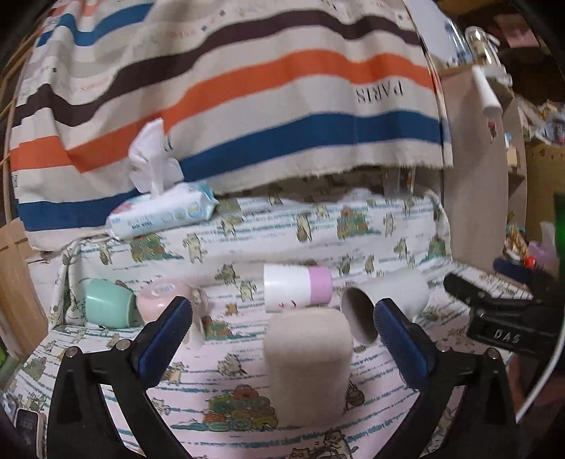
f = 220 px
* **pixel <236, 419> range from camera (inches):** 6.1
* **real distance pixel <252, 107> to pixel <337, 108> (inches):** 6.3
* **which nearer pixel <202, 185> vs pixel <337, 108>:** pixel <337, 108>
